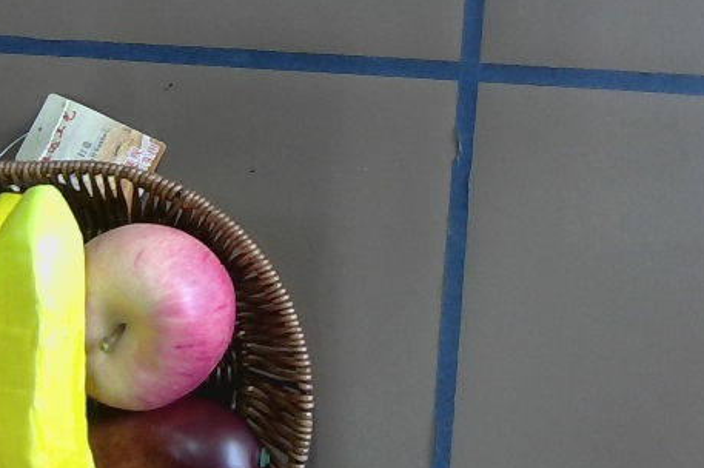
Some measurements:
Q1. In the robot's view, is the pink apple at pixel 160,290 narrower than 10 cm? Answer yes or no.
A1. Yes.

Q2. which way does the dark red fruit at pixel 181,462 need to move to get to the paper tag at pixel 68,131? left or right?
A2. Left.

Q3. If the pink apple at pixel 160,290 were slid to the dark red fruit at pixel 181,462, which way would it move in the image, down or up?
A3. Down.

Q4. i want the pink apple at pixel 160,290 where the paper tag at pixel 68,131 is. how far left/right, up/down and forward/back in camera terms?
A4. 6.7 cm to the left; 7.1 cm up; 8.3 cm forward.

